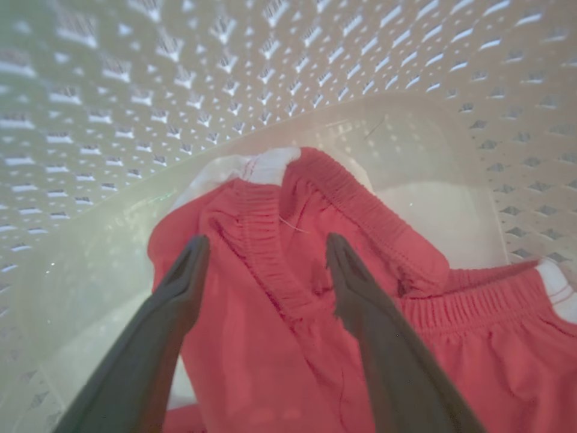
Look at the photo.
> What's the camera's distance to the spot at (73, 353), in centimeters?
15 centimeters from the camera.
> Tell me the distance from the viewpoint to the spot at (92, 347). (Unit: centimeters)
16 centimeters from the camera.
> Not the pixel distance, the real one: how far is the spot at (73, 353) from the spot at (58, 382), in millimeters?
Somewhere around 20 millimeters.
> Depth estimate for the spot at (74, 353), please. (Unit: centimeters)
Roughly 15 centimeters.
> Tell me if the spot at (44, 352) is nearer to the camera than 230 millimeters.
yes
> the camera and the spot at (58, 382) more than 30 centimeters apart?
no
